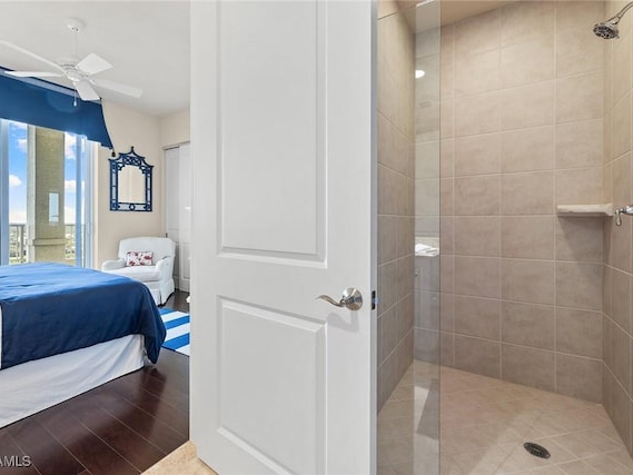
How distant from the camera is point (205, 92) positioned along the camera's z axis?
4.59ft

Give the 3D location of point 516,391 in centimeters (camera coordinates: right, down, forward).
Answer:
(128, 98, 216)

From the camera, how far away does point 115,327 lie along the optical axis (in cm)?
226

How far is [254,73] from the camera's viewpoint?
1.21 metres

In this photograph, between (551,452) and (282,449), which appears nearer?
(282,449)

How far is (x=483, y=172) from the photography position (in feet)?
7.75

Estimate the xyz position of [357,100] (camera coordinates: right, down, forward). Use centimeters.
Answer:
(12, -39, 97)

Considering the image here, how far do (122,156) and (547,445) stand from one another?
18.4 feet

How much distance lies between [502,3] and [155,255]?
15.6 ft

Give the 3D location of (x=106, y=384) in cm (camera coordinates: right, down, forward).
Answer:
(-142, 99, 223)

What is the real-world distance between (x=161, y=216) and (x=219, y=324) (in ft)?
15.5

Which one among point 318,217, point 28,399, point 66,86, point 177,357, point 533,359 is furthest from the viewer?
point 66,86

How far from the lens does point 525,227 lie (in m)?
2.22

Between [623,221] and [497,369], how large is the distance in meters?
1.21

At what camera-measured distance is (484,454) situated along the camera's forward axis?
1.57m

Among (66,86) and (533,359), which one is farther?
(66,86)

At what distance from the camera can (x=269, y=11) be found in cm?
116

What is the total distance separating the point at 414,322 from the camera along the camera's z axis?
128 centimetres

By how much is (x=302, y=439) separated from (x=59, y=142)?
511 cm

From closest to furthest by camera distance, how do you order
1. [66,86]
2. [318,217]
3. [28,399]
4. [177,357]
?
[318,217]
[28,399]
[177,357]
[66,86]

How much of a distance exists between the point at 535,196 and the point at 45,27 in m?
4.22

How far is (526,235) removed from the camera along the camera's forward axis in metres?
2.22

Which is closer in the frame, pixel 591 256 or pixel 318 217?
pixel 318 217
